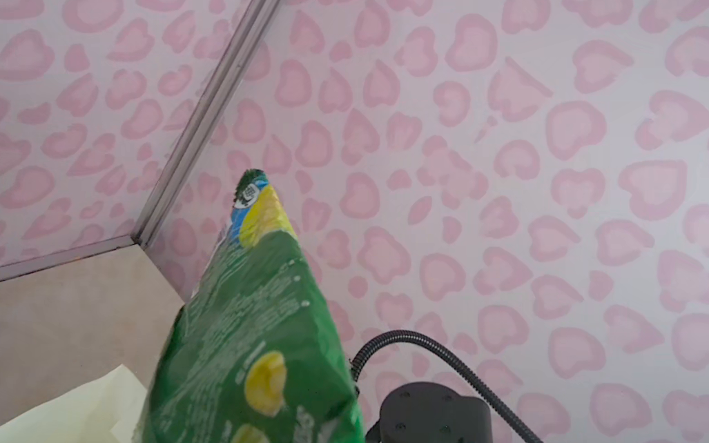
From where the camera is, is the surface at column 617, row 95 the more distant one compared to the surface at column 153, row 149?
No
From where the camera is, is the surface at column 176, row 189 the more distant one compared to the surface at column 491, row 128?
Yes
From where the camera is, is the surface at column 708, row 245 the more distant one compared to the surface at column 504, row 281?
No
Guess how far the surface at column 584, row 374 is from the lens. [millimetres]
642 mm
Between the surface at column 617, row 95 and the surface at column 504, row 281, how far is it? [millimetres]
268 mm
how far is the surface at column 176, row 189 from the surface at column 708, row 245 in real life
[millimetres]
820 mm
